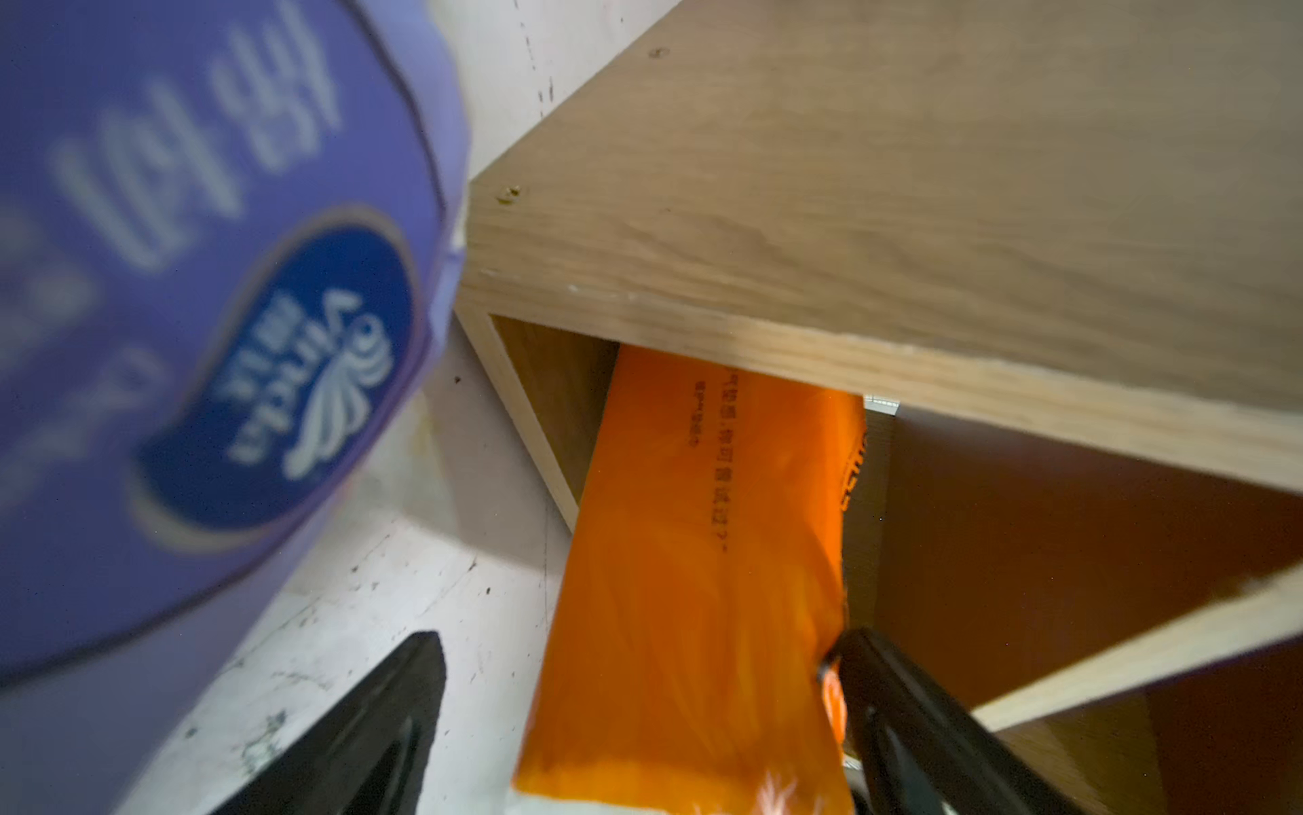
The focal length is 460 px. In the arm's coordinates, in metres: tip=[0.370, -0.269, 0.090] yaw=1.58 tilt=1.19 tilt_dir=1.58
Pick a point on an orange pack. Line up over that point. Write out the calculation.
Orange pack: at (681, 720)
Where the gripper would land: (644, 655)
Gap right in the picture ≈ -0.009 m, after correcting for the viewing angle (in raw pixels, the point is right of the landing spot)
Gap up in the picture ≈ -0.001 m
Picture right, in the arm's axes = (cos(yaw), sin(yaw)) = (cos(1.58), sin(1.58)) = (-0.009, 1.000)
Picture up, in the arm's axes = (-sin(yaw), cos(yaw)) = (-1.000, -0.009)
Move = gap right × picture right + gap up × picture up = -0.009 × (-0.009, 1.000) + (-0.001) × (-1.000, -0.009) = (0.001, -0.009) m
New position = tip + move = (0.370, -0.269) + (0.001, -0.009) = (0.371, -0.278) m
Length of the move = √(0.001² + (-0.009)²) = 0.009 m
Already lined up (within 0.02 m)? 0.009 < 0.02, so yes
